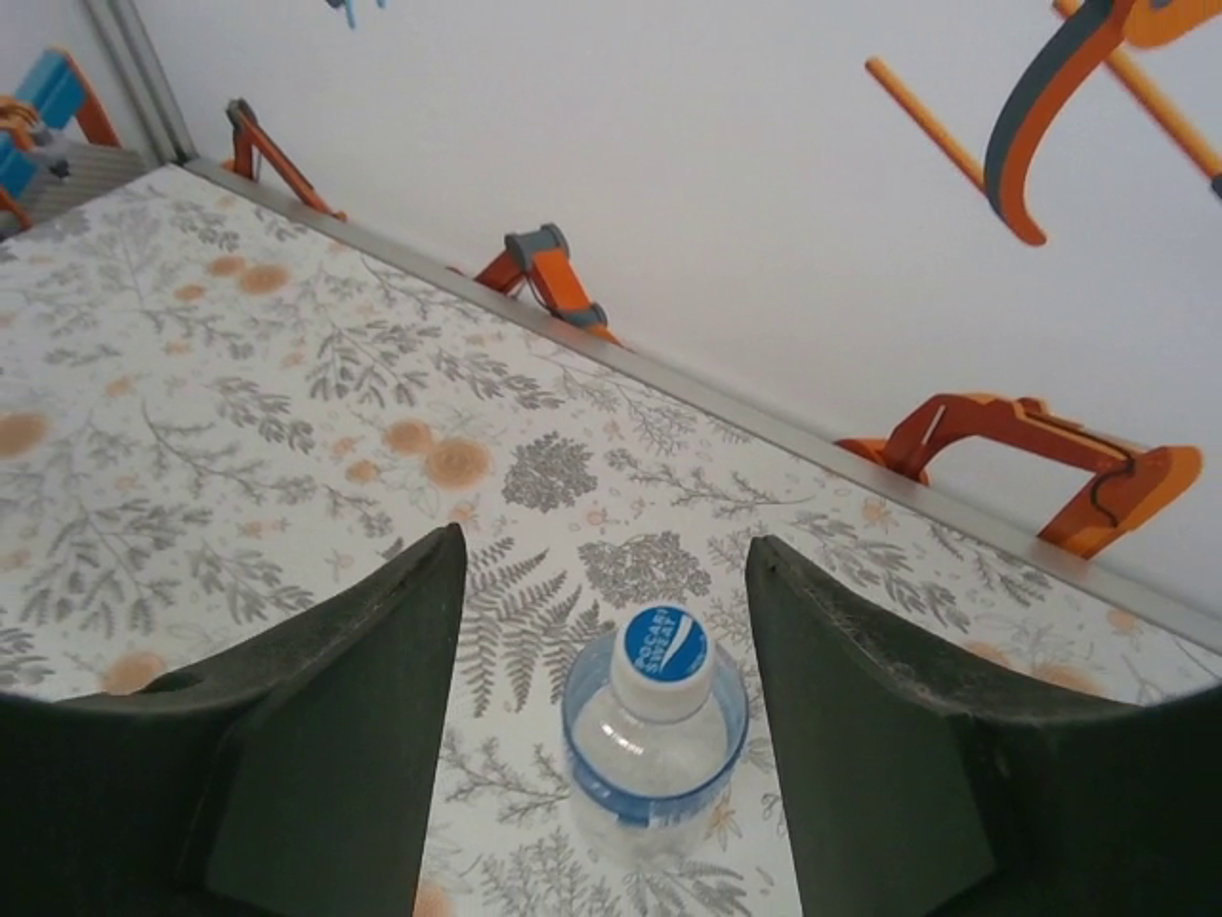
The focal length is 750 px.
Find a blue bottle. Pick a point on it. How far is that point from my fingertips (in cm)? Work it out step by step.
Where the fingertips would meet: pixel (605, 552), depth ≈ 14.9 cm
Blue bottle: pixel (655, 749), depth ≈ 23.6 cm
Ahead = object depth − fingertip depth = 23.6 − 14.9 = 8.7 cm
Right of the fingertips ≈ 1.5 cm
Down from the fingertips ≈ 7.4 cm
Total distance = √(ahead² + right² + down²) = √(8.7² + 1.5² + 7.4²) = 11.5 cm
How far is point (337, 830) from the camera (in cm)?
8.1
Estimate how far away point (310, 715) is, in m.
0.073
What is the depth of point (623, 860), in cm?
32.5
